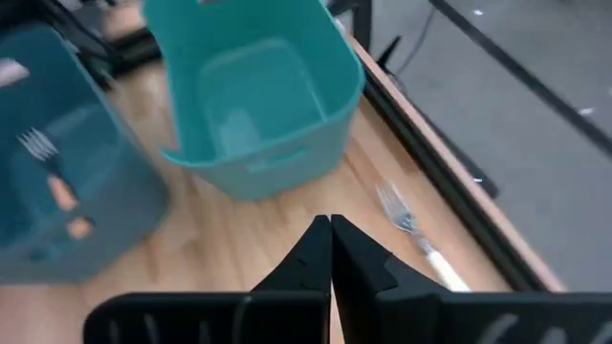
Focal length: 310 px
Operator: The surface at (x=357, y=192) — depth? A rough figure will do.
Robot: about 341 millimetres
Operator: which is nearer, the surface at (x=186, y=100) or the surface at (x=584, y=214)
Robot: the surface at (x=186, y=100)
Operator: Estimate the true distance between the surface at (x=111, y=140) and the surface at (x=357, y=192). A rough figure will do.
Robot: about 336 millimetres
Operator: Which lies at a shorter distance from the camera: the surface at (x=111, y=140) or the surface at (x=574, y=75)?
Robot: the surface at (x=111, y=140)
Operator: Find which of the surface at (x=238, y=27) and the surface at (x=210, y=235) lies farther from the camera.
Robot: the surface at (x=238, y=27)
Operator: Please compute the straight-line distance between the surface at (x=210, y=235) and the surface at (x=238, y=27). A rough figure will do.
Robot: about 298 millimetres
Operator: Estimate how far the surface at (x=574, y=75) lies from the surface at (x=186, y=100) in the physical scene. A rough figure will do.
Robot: about 1670 millimetres
